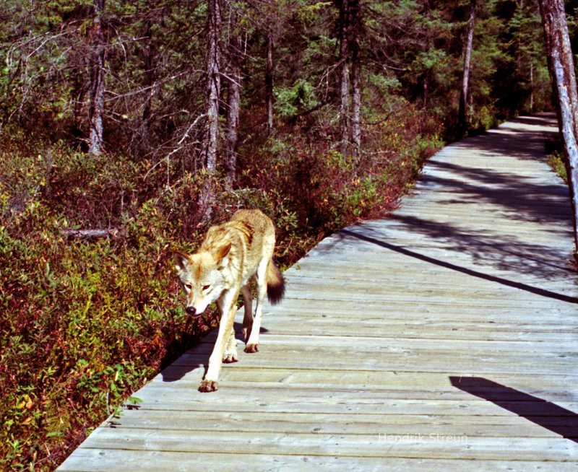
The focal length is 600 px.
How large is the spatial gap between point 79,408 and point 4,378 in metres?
0.73

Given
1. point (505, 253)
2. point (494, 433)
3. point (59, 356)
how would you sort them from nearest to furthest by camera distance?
point (494, 433) → point (59, 356) → point (505, 253)

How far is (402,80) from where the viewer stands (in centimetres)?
3497

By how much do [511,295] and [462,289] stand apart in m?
0.60

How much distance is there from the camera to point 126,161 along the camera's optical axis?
12.7 meters

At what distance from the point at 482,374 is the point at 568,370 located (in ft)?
2.62

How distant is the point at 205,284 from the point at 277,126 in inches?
770

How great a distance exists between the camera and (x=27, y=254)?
742 cm

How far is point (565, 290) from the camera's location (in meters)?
7.83

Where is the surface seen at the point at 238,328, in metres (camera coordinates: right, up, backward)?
(-0.54, -0.99, -6.44)

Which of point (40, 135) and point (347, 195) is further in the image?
point (40, 135)

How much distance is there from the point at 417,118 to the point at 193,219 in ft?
72.4

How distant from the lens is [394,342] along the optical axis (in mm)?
5879

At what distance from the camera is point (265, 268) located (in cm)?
575

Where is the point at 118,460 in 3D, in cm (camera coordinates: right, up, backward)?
(-105, -138, -369)

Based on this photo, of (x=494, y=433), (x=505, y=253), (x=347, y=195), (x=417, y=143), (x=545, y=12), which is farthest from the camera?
(x=417, y=143)

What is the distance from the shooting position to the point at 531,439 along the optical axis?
13.0 ft

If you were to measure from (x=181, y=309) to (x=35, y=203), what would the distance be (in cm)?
406

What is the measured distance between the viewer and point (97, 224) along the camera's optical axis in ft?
33.6

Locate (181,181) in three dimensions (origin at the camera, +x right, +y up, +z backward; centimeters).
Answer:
(-190, 97, -1061)

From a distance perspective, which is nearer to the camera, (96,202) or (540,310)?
(540,310)

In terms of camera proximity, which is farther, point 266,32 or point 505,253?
point 266,32

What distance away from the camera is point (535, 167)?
1977cm
